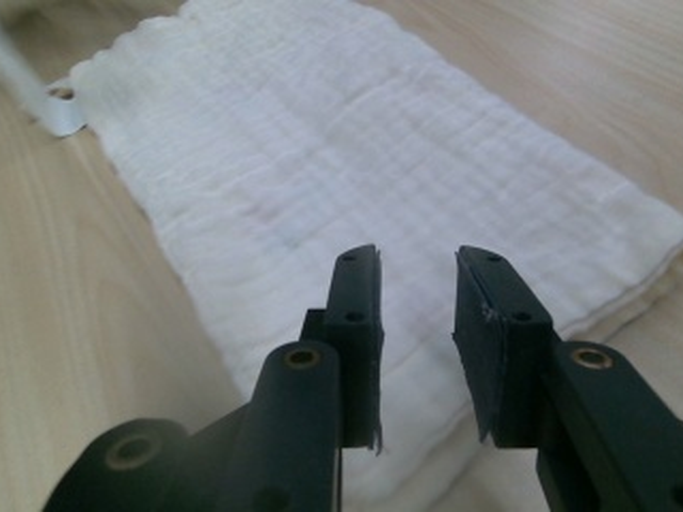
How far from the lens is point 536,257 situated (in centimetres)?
14.3

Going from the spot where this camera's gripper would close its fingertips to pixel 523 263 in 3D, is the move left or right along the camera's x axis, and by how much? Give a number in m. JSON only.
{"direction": "right", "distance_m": 0.040}

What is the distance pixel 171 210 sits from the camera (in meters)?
0.195

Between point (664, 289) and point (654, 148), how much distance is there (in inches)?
2.32

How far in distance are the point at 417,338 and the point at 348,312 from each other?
6.8cm

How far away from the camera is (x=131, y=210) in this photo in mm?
208

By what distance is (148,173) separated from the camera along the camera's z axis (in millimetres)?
213

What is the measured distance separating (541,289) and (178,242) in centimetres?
13.4

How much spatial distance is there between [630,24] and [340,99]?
0.134 meters

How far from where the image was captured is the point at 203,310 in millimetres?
166

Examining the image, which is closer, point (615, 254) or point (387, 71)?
point (615, 254)

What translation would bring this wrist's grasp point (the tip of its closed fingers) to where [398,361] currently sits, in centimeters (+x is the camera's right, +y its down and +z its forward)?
(-0.1, 2.5, 2.6)

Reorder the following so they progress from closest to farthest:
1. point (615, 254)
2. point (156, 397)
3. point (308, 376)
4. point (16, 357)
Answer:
point (308, 376)
point (615, 254)
point (156, 397)
point (16, 357)

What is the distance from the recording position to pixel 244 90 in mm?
227

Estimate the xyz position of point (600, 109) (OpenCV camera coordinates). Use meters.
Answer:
(0.102, -0.058, 0.175)

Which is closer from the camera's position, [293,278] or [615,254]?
[615,254]

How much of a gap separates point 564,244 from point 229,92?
0.558 feet

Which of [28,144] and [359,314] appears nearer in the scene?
[359,314]

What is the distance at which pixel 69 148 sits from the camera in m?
0.245

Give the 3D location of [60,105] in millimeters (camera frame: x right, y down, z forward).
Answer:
(-150, -81, 259)

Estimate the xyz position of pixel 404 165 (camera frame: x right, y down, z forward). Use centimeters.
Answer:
(2.5, -3.5, 18.0)

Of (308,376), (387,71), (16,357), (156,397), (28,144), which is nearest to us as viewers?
(308,376)

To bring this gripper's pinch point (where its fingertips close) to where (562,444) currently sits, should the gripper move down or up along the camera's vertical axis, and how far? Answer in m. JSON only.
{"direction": "down", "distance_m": 0.020}

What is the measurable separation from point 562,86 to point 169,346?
0.184m

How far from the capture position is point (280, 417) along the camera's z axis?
5.8 cm

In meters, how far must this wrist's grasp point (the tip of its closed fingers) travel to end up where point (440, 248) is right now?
0.048

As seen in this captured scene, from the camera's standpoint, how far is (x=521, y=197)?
156mm
